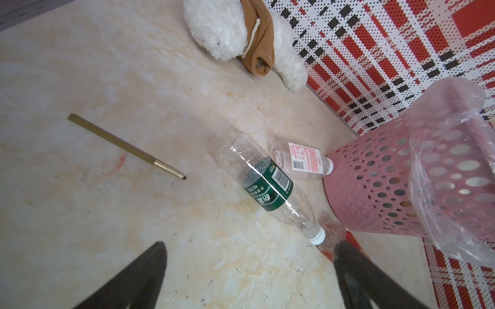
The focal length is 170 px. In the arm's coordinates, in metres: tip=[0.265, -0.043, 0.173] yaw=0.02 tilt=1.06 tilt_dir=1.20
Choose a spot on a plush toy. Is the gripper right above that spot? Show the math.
Plush toy: at (236, 28)
Where the gripper would land: (178, 249)
Offset right in the image ≈ 0.018 m
Offset up in the image ≈ 0.311 m
Image right, in the arm's axes = (cos(yaw), sin(yaw)) = (cos(0.02), sin(0.02)) = (1.000, 0.020)
Image up, in the arm's axes = (-sin(yaw), cos(yaw)) = (-0.020, 1.000)
Move = offset right * image right + offset up * image up = 0.018 * (1.000, 0.020) + 0.311 * (-0.020, 1.000) = (0.012, 0.311) m
Goal = tip + move = (0.265, -0.043) + (0.012, 0.311) = (0.277, 0.268) m
Distance to move = sqrt(0.012^2 + 0.311^2) = 0.311 m
Lined up (within 0.02 m)? 0.311 >= 0.02, so no
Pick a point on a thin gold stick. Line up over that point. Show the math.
Thin gold stick: at (74, 118)
Where the gripper would land: (178, 249)
Offset right in the image ≈ -0.138 m
Offset up in the image ≈ 0.127 m
Image right, in the arm's axes = (cos(yaw), sin(yaw)) = (cos(0.02), sin(0.02)) = (1.000, 0.020)
Image up, in the arm's axes = (-sin(yaw), cos(yaw)) = (-0.020, 1.000)
Move = offset right * image right + offset up * image up = -0.138 * (1.000, 0.020) + 0.127 * (-0.020, 1.000) = (-0.141, 0.124) m
Goal = tip + move = (0.265, -0.043) + (-0.141, 0.124) = (0.124, 0.081) m
Distance to move = sqrt((-0.141)^2 + 0.124^2) = 0.188 m
Lined up before moving (within 0.02 m)? 0.188 >= 0.02, so no
